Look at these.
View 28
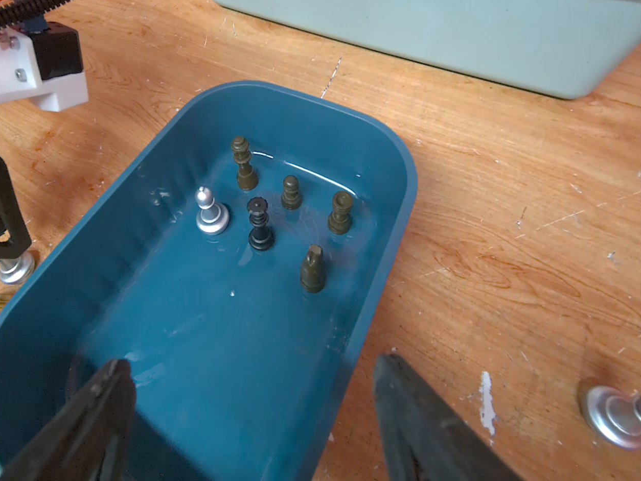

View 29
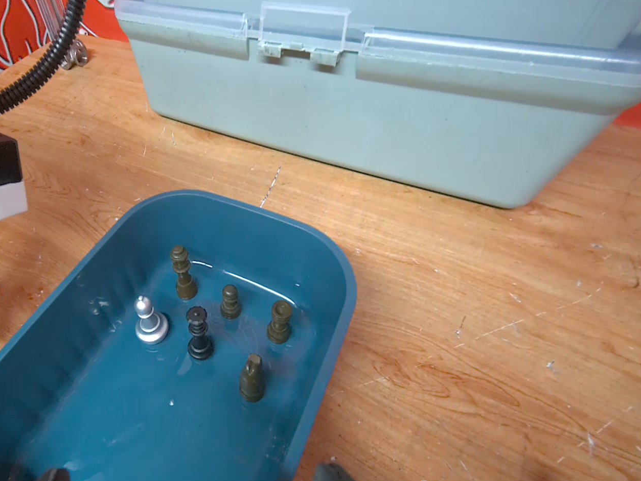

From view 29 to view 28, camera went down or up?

down

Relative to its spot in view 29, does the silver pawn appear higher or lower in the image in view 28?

higher

